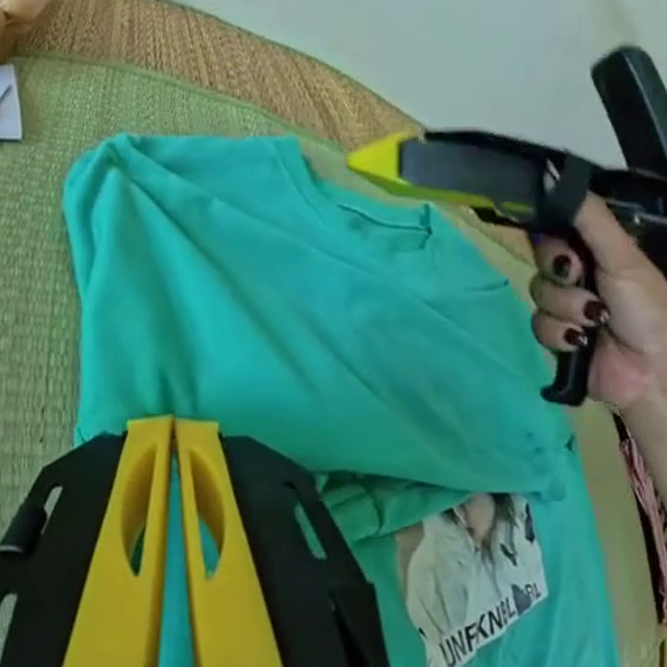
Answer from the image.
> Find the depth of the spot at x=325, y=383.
about 33.5 cm
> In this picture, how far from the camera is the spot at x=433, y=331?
about 54.4 cm
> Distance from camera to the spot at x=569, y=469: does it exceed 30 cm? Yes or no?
yes
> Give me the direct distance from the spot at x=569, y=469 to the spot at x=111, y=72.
about 88.8 cm
